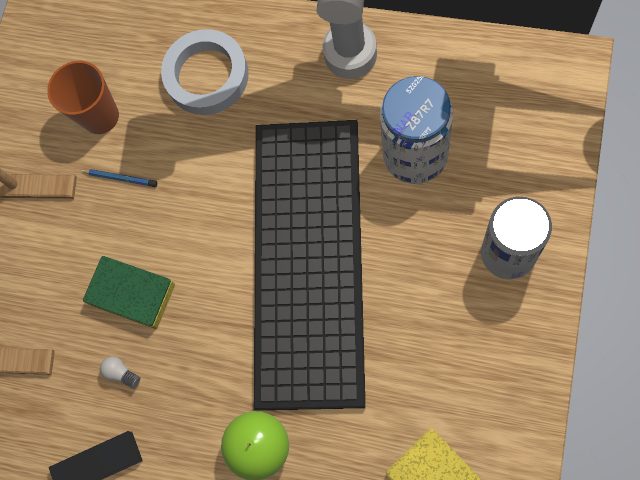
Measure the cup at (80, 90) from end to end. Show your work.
Actual size ≈ 9.5 cm
Edge pixels: (54, 73), (118, 116)
Apparent size = √((118 − 54)² + (116 − 73)²) = 77 px
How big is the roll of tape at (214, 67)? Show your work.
Actual size ≈ 10.8 cm
Edge pixels: (166, 87), (244, 56)
Apparent size = √((244 − 166)² + (87 − 56)²) = 84 px
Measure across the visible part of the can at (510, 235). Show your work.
Actual size ≈ 6.3 cm
Edge pixels: (487, 228), (544, 247)
Apparent size = √((544 − 487)² + (247 − 228)²) = 60 px
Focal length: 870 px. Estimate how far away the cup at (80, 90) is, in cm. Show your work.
Distance from the camera = focal length × actual size / apparent size = 870 × 9.5 / 77 = 107.3 cm
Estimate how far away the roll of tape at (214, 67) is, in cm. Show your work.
Distance from the camera = focal length × actual size / apparent size = 870 × 10.8 / 84 = 111.9 cm
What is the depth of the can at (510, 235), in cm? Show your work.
Distance from the camera = focal length × actual size / apparent size = 870 × 6.3 / 60 = 91.3 cm
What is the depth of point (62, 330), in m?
1.071
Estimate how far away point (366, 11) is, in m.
1.147
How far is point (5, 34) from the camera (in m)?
1.193
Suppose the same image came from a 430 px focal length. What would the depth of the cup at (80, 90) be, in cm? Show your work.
Distance from the camera = focal length × actual size / apparent size = 430 × 9.5 / 77 = 53.1 cm
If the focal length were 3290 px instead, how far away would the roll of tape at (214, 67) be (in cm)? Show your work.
Distance from the camera = focal length × actual size / apparent size = 3290 × 10.8 / 84 = 423.0 cm
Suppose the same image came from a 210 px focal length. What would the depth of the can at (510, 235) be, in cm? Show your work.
Distance from the camera = focal length × actual size / apparent size = 210 × 6.3 / 60 = 22.1 cm
